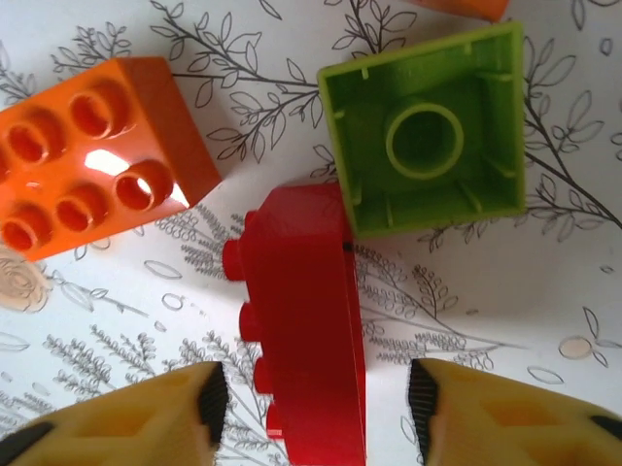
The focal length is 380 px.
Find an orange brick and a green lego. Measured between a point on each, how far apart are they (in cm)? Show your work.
Orange brick: pixel (104, 155), depth ~ 7.7 cm
Green lego: pixel (437, 157), depth ~ 7.3 cm
Gap across the image ~ 6.6 cm
Depth gap = 7.7 - 7.3 = 0.4 cm
Distance = sqrt(gap across the image**2 + depth gap**2) = sqrt(6.6**2 + 0.4**2) = 6.6 cm
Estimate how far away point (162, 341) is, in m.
0.123
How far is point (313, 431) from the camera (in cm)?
8.7
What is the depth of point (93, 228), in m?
0.081
